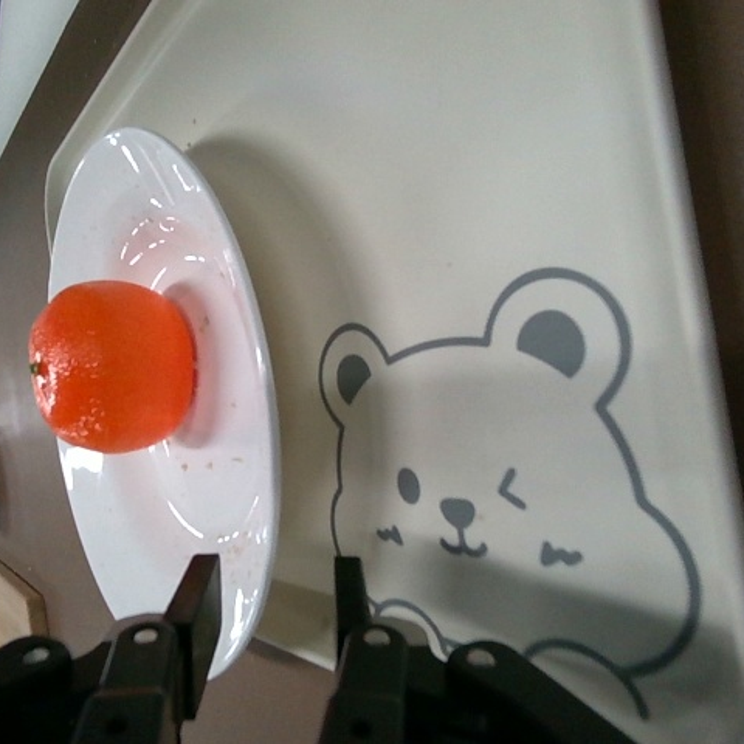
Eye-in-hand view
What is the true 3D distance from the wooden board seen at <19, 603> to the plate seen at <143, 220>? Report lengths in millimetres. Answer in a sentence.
The direct distance between the wooden board seen at <19, 603> and the plate seen at <143, 220> works out to 514 mm.
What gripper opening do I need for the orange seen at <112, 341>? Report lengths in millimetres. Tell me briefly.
Width-wise, the orange seen at <112, 341> comes in at 66 mm.
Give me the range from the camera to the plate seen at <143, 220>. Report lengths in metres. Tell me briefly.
The depth of the plate seen at <143, 220> is 0.270 m.
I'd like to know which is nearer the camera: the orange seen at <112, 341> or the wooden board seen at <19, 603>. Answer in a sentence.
Measured from the camera, the closer of the orange seen at <112, 341> and the wooden board seen at <19, 603> is the orange.
